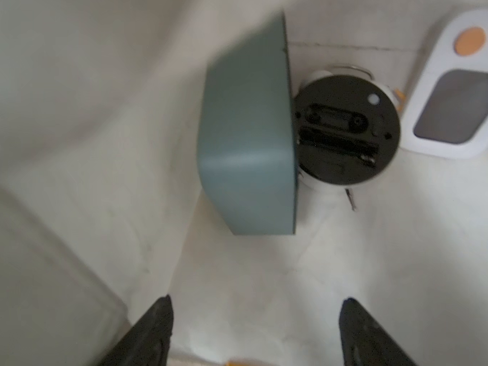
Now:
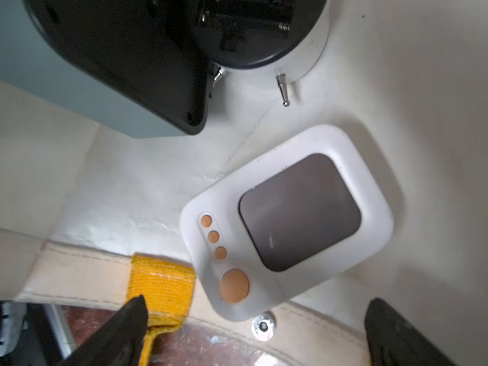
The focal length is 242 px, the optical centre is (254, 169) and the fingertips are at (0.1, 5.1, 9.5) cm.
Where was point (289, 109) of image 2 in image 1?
[352, 214]
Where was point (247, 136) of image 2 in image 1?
[313, 236]
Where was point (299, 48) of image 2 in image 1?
[380, 175]
